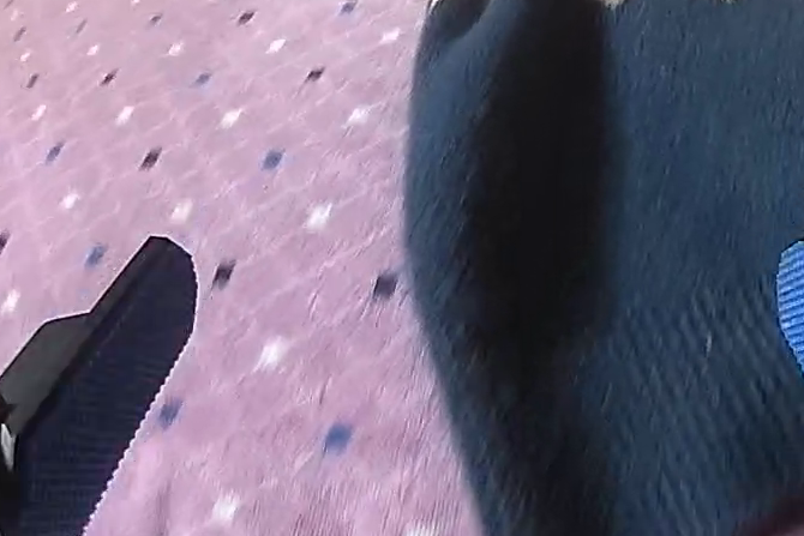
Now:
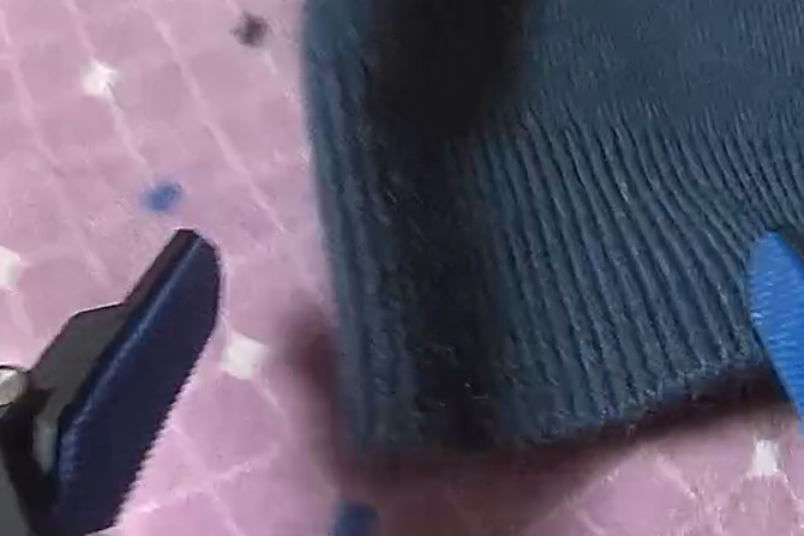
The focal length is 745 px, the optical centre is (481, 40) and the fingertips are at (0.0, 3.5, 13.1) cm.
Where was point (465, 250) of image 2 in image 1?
[573, 433]
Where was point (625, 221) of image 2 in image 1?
[716, 370]
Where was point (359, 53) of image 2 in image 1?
[457, 298]
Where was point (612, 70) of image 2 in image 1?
[689, 237]
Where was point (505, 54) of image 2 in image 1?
[590, 256]
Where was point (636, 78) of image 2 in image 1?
[712, 237]
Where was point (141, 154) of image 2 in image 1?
[313, 407]
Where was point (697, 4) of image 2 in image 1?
[759, 145]
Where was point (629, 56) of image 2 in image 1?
[702, 220]
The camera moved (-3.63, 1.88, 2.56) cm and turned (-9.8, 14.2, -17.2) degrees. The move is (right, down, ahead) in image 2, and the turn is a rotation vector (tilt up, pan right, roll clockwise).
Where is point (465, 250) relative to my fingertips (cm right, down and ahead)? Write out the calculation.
Same point in image 1: (573, 433)
Lens distortion: large, but it has little effect on this depth
Without the rotation = (573, 433) rotated by (9.8, -14.2, 17.2) degrees = (294, 271)
Disparity in x = 294 - 465 = -171 px
Pixels from centre = 294 - 481 = -187 px
Depth = (focal length * move right - pixels from centre * move ahead) / disparity = (745 * (-3.63) - (-187) * 2.56) / (-171) = (-2704.35 - (-478.72)) / (-171) = -2225.63 / (-171) = 13.0 cm
Right of the camera = (x - centre x) * depth / focal length = (465 - 481) * 13.0 / 745 = -0.3 cm
Down from the camera = (y - centre y) * depth / focal length = (250 - 40) * 13.0 / 745 = 3.7 cm
Offset = (right, down, depth) - fingertips = (-0.3, 3.7, 13.0) - (0.0, 3.5, 13.1) = (-0.3, 0.2, -0.1) cm
If I closed now, would that point be between the fingertips? yes
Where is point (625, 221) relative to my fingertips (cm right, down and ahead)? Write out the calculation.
Same point in image 1: (716, 370)
Lens distortion: large, but it has little effect on this depth
Without the rotation = (716, 370) rotated by (9.8, -14.2, 17.2) degrees = (439, 244)
Disparity in x = 439 - 625 = -186 px
Pixels from centre = 439 - 481 = -42 px
Depth = (focal length * move right - pixels from centre * move ahead) / disparity = (745 * (-3.63) - (-42) * 2.56) / (-186) = (-2704.35 - (-107.52)) / (-186) = -2596.83 / (-186) = 14.0 cm
Right of the camera ~ 2.8 cm
Down from the camera ~ 3.5 cm
Offset = (right, down, depth) - fingertips = (2.8, 3.5, 14.0) - (0.0, 3.5, 13.1) = (2.8, 0.0, 0.9) cm
If I closed now, would that point be between the fingertips? maybe
